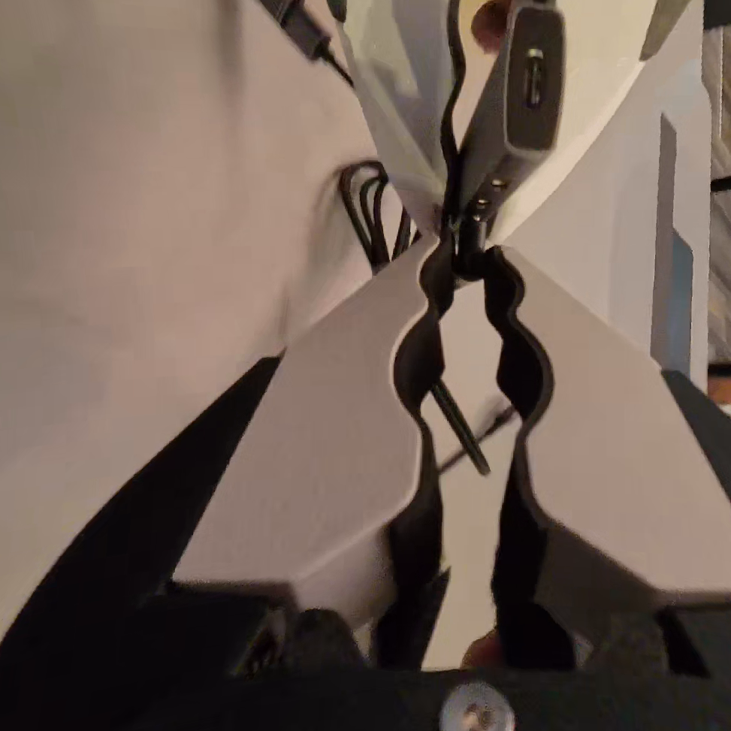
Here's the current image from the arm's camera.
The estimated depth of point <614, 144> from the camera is 543 millimeters.
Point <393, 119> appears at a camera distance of 129 millimeters.
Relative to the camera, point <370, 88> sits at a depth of 126 millimeters.
